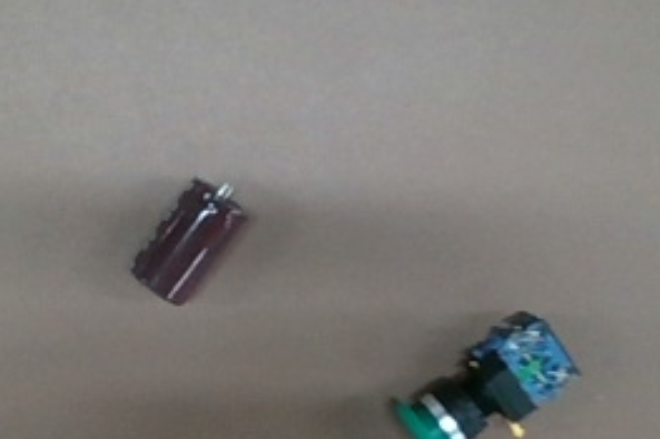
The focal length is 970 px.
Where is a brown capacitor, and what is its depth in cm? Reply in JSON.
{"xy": [194, 237], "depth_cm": 42.1}
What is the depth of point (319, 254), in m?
0.448
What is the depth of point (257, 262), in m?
0.448
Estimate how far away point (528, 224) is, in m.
0.449
